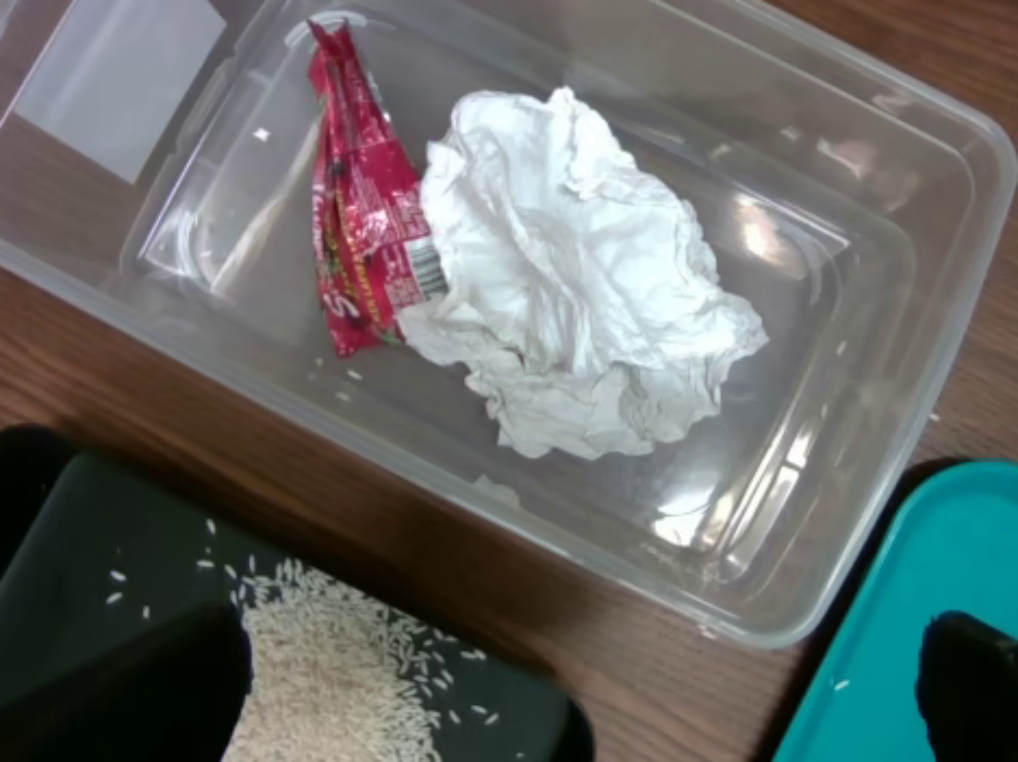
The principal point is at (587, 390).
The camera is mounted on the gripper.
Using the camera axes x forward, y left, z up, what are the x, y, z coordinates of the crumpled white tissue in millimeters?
(292, 5, 51)
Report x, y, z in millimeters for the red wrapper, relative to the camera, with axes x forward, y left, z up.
(300, 100, 83)
